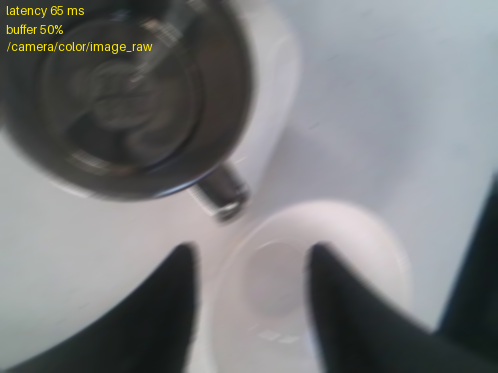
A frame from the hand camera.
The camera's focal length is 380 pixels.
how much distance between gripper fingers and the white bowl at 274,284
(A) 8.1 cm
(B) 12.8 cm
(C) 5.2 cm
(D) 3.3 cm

(B)

